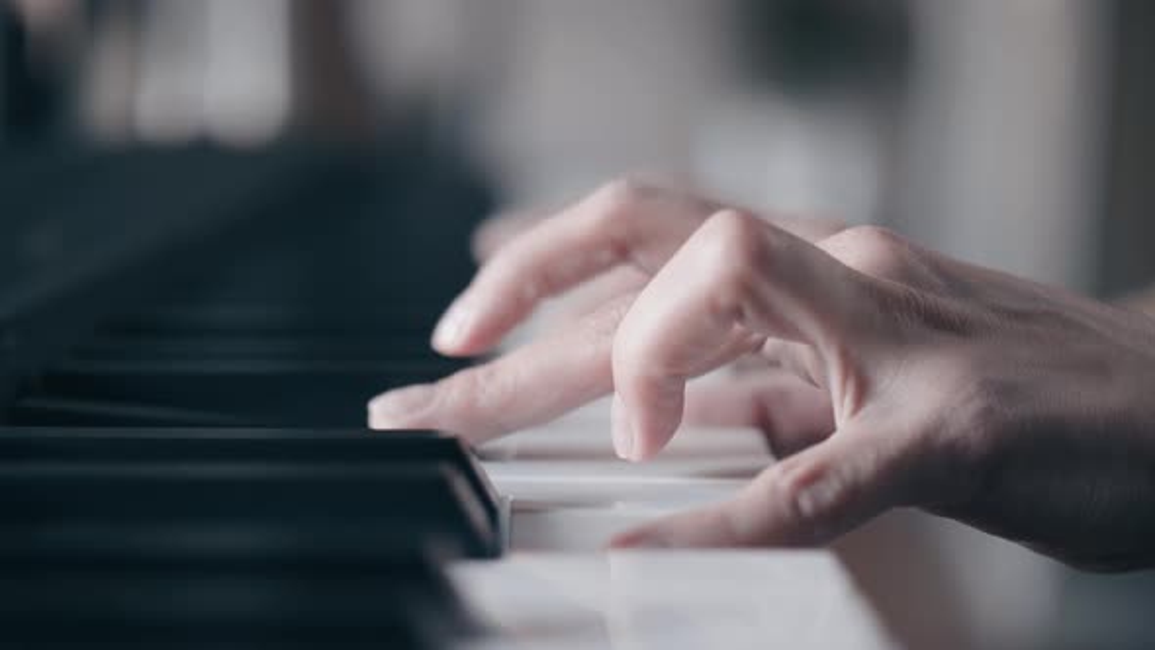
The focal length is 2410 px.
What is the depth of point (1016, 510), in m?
0.413
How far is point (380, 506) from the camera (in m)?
0.364
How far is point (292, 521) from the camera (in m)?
0.358
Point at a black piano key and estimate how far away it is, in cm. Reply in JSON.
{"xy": [245, 386], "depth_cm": 48.7}
